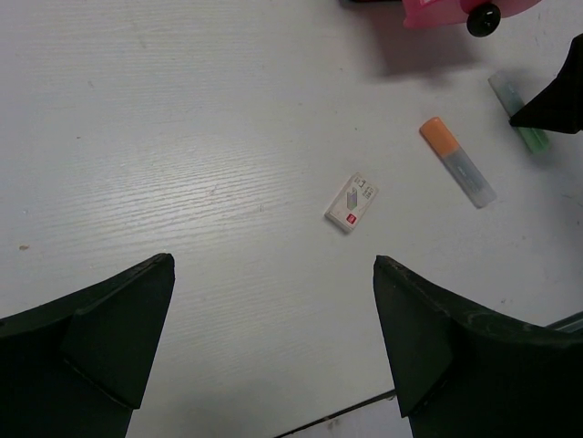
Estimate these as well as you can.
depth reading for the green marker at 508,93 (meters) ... 0.46
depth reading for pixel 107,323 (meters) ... 0.10
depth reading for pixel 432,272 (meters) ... 0.39
